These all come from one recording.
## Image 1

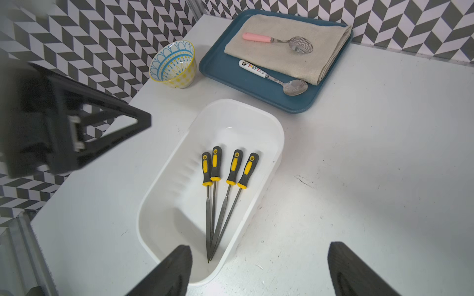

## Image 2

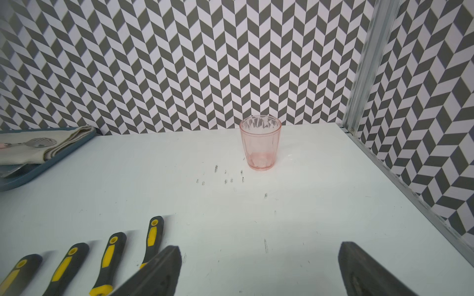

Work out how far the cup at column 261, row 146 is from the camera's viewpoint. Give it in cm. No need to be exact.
28
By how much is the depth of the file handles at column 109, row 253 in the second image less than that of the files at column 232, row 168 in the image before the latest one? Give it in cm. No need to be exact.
11
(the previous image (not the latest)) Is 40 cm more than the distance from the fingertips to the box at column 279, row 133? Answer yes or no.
Yes
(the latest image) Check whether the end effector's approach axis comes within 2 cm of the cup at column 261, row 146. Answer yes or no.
No
